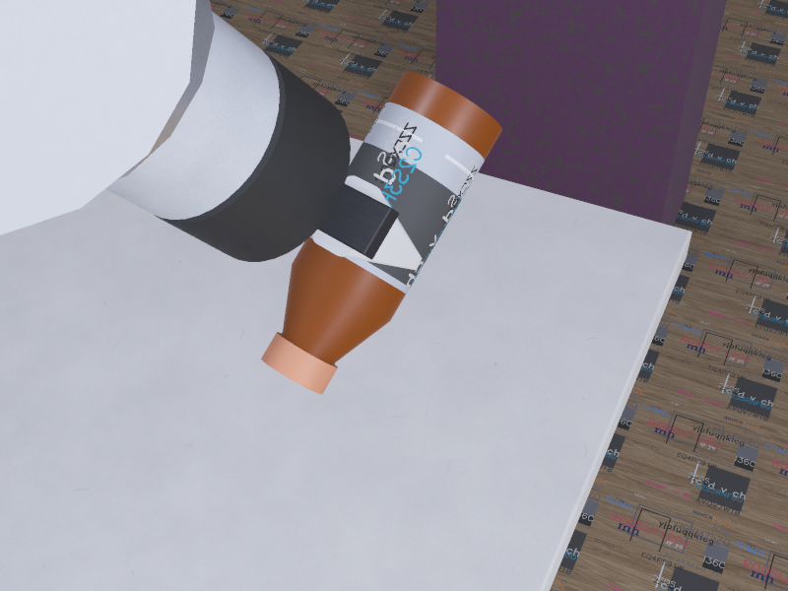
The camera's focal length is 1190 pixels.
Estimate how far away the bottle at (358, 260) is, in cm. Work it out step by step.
Actual size: about 13.4 cm
Edges: (290, 378), (457, 93)
Size in the image = sqrt((457 - 290)^2 + (378 - 93)^2) = 330 px
Distance from the camera = focal length * actual size / size in the image = 1190 * 13.4 / 330 = 48.3 cm
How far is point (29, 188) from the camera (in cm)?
32.4
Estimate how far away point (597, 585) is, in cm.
166.6
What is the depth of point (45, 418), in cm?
79.7
